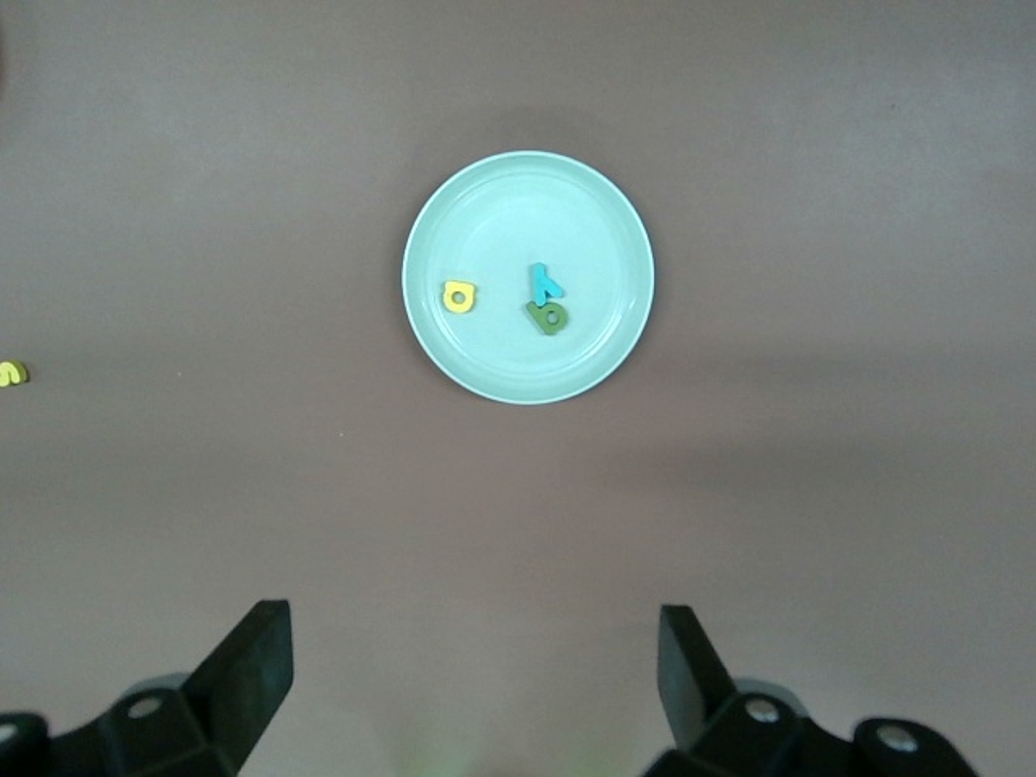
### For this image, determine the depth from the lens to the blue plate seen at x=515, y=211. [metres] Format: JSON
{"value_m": 0.499}

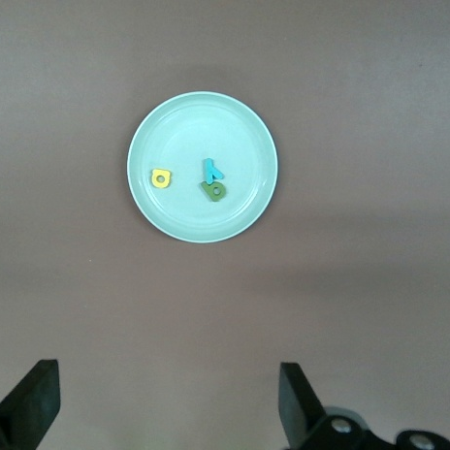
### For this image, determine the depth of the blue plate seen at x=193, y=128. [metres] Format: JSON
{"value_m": 0.501}

